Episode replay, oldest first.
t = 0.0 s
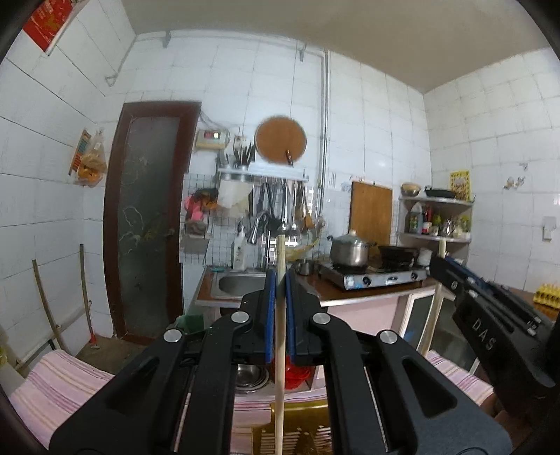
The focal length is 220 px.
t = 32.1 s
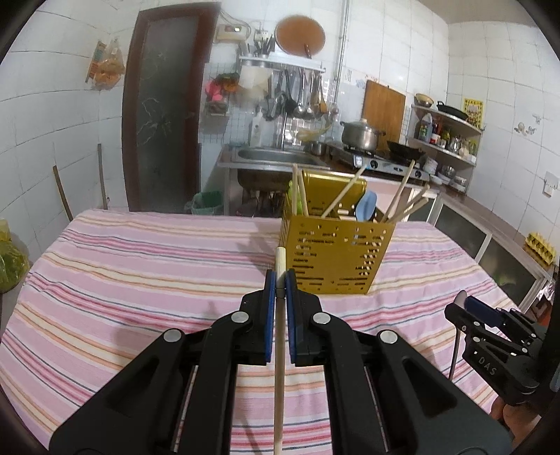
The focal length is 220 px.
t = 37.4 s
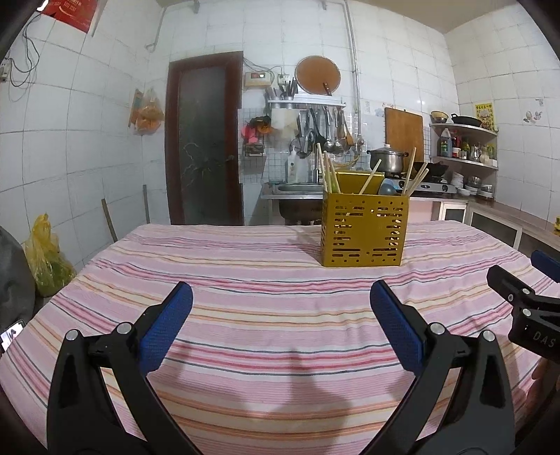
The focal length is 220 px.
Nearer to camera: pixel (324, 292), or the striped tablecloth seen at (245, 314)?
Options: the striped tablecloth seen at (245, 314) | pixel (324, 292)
the striped tablecloth seen at (245, 314)

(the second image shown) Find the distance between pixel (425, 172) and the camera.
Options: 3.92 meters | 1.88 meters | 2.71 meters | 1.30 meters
1.30 meters

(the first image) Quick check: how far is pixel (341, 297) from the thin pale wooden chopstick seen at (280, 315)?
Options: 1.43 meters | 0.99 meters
0.99 meters

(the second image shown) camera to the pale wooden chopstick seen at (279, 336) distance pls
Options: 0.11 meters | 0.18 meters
0.11 meters

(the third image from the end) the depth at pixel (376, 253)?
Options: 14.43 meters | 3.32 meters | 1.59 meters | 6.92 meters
1.59 meters

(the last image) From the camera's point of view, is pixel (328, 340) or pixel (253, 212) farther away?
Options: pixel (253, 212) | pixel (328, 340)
pixel (253, 212)

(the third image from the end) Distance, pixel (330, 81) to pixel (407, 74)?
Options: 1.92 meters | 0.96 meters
0.96 meters

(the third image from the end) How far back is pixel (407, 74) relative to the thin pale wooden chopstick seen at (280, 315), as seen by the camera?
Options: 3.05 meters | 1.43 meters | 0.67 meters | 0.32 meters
1.43 meters

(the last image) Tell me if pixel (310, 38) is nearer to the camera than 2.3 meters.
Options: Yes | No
Yes

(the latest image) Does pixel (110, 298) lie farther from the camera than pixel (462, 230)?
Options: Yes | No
No

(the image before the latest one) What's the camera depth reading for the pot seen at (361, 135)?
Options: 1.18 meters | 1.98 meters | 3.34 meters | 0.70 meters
1.18 meters

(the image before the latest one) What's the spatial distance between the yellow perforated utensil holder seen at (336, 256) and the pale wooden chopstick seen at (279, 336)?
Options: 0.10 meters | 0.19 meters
0.19 meters

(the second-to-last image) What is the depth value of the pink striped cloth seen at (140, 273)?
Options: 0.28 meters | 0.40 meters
0.28 meters

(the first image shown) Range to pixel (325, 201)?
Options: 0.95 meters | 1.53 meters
1.53 meters

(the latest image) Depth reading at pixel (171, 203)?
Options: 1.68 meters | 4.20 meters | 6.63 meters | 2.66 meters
1.68 meters

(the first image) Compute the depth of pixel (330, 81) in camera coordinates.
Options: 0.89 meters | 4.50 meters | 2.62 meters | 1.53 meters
1.53 meters

